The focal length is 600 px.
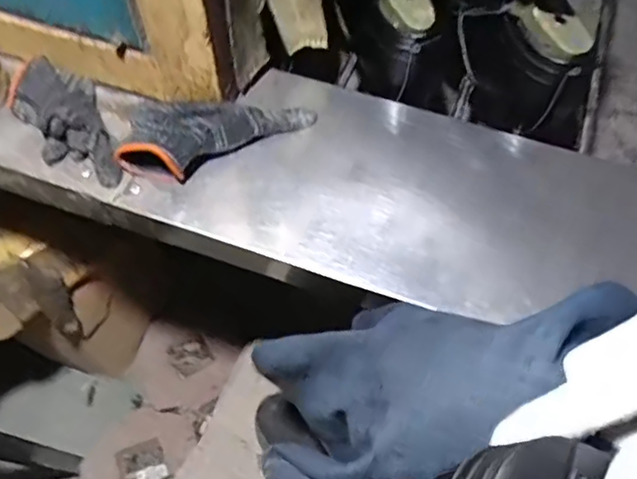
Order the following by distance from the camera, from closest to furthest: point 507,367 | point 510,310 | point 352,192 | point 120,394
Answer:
point 507,367
point 510,310
point 352,192
point 120,394

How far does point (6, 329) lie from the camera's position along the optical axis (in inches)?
32.66

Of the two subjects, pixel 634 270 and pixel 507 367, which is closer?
pixel 507 367

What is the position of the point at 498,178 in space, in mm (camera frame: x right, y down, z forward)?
(169, -57, 565)

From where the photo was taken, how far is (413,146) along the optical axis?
581 millimetres

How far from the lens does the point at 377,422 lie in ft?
1.111

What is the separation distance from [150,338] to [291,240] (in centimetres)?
71.2

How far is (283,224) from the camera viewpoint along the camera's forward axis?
544 mm

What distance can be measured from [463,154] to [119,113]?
343mm

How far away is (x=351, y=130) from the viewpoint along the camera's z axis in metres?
0.592

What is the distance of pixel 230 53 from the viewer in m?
0.545

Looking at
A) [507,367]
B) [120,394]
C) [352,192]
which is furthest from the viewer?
[120,394]

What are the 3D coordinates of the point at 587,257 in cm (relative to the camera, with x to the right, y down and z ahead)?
(24.2, 1.6, 54.1)

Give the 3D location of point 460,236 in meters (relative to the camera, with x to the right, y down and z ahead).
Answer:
(0.127, -0.003, 0.537)

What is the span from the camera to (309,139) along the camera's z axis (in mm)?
584

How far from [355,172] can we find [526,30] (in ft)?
0.664

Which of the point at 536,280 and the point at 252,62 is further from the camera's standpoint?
the point at 252,62

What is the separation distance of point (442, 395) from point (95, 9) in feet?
1.432

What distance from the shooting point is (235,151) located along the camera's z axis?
0.575m

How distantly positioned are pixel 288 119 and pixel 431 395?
343mm

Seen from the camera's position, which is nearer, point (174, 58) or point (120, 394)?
point (174, 58)

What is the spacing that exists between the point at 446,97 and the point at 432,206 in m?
0.345

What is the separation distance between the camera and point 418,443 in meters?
0.327
